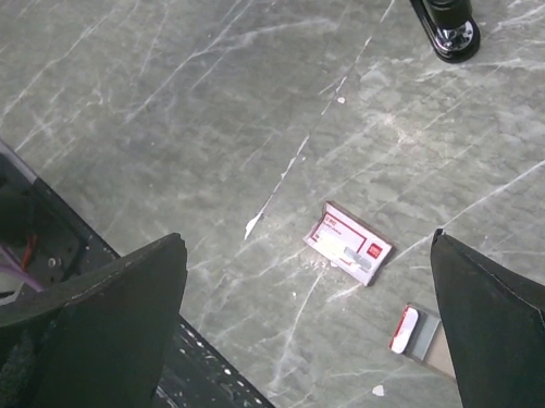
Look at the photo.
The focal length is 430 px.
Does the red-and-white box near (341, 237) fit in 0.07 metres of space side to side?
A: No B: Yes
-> B: Yes
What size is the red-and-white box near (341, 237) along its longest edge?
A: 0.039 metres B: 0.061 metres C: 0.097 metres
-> B: 0.061 metres
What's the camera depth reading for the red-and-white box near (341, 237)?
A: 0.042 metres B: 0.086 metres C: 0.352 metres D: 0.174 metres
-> C: 0.352 metres
